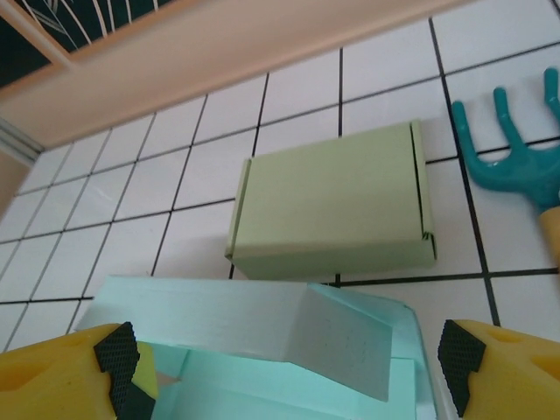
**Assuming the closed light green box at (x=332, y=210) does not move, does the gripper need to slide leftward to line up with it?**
nope

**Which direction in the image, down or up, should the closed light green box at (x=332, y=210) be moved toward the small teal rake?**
up

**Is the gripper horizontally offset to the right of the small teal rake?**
nope

